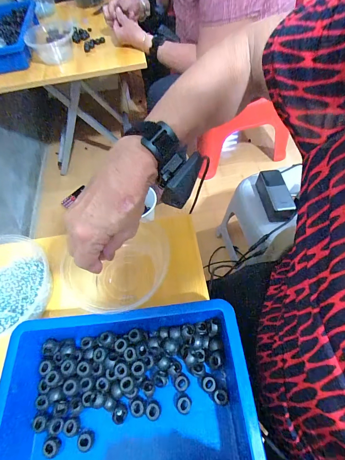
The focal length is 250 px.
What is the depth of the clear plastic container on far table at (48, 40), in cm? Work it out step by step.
Edge pixels: (24, 42), (72, 42)
True span ~ 14.5 cm
Apparent span = 72 - 24 = 48 px
Depth = focal length * true span / apparent span = 250 * 14.5 / 48 = 75.5 cm
